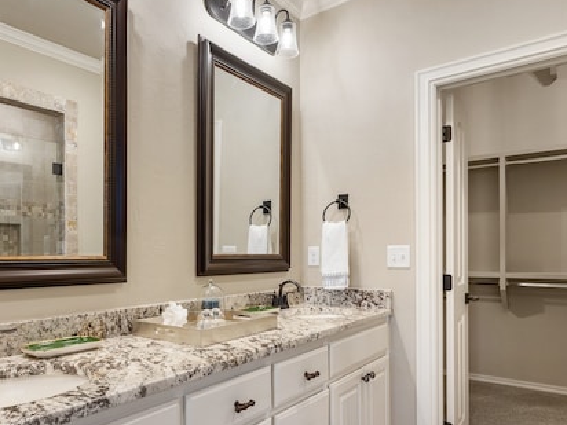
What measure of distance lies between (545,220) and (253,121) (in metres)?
2.76

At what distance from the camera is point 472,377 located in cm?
414

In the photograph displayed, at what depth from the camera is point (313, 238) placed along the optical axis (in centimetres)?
272

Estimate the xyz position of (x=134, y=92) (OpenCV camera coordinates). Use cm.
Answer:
(-60, -47, 174)

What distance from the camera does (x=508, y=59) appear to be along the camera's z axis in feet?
7.35

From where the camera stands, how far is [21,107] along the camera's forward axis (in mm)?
1376

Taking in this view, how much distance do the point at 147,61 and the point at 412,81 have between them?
1.40 meters

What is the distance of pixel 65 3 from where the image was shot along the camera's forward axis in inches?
60.4

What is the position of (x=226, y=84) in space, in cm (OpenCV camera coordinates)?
(-29, -63, 223)

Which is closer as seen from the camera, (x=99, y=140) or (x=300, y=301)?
(x=99, y=140)

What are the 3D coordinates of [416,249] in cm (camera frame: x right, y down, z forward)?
(68, 20, 239)

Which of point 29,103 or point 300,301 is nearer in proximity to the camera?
point 29,103

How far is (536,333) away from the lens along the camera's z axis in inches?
153

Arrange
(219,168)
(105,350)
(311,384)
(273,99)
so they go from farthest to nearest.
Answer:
(273,99)
(219,168)
(311,384)
(105,350)

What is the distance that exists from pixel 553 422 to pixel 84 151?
11.1 ft

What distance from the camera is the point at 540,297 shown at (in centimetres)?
389

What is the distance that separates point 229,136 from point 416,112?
990mm

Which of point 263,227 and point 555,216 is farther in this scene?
point 555,216

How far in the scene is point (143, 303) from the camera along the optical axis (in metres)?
1.72

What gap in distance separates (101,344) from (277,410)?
2.09 ft

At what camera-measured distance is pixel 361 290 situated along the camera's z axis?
2.51 meters

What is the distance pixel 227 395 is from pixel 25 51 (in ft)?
4.19

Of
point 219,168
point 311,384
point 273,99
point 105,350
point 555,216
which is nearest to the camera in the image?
point 105,350
